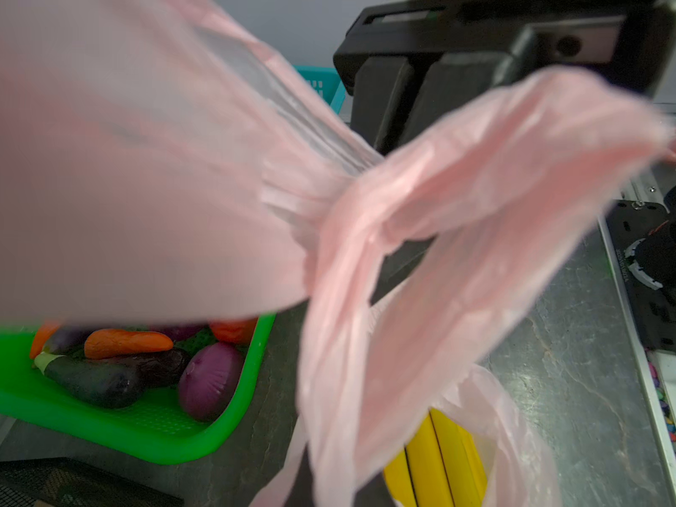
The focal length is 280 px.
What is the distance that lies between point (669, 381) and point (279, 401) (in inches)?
16.63

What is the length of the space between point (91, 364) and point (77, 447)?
0.115 metres

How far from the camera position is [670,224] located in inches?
12.90

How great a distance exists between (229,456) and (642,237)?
21.18 inches

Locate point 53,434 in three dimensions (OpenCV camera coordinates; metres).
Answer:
(-0.344, 0.203, 0.340)

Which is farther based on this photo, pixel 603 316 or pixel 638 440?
pixel 603 316

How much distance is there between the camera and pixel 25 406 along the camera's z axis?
0.261m

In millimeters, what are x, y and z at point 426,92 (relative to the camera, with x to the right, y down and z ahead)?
(25, -43, 81)

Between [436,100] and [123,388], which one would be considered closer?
[436,100]

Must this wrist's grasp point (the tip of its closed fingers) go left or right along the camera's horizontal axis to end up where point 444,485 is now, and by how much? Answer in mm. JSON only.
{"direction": "right", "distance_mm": 25}

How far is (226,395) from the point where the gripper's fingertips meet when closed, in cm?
23.9

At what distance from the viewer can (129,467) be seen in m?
0.315

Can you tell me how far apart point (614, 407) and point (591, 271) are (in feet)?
0.495

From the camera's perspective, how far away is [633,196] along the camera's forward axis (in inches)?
16.45

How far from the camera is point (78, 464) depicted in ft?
1.034

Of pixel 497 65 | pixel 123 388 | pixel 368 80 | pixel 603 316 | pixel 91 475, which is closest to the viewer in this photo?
pixel 497 65

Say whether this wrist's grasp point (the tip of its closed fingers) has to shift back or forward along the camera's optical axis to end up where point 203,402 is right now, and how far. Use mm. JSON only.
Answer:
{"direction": "forward", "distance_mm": 190}

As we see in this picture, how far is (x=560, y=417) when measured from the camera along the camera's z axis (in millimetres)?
301

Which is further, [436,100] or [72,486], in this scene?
[72,486]

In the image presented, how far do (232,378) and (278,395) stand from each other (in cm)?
6.5

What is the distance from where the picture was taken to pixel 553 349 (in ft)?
1.089

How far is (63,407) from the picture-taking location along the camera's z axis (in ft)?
0.858

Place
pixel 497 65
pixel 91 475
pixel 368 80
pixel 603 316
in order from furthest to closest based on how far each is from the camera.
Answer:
pixel 603 316 → pixel 91 475 → pixel 368 80 → pixel 497 65

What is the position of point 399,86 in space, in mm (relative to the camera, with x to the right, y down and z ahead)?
(19, -49, 89)

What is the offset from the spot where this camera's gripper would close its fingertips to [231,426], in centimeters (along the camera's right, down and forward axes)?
(-8.9, 8.8, 14.7)

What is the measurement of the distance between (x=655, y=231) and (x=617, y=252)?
0.144 feet

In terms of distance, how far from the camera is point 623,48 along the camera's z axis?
68 millimetres
